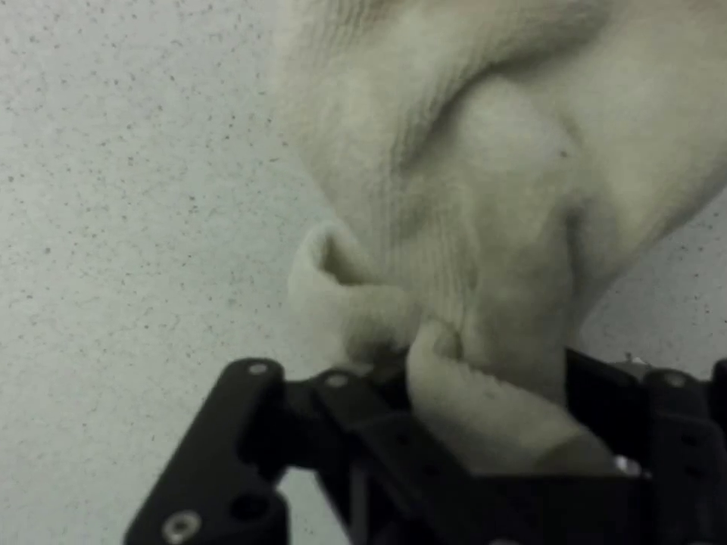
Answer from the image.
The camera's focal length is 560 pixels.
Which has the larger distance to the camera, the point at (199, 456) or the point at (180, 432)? I think the point at (180, 432).
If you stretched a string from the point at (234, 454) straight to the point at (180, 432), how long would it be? About 22.3 cm.
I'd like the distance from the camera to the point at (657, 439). Maybe 9.5 cm.
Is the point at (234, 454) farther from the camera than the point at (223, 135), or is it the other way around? My answer is the point at (223, 135).
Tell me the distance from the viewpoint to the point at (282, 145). About 23.3 cm from the camera.
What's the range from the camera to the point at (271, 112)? About 22.7 cm from the camera.
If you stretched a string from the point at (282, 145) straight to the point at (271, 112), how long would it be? It comes to 1.4 cm.
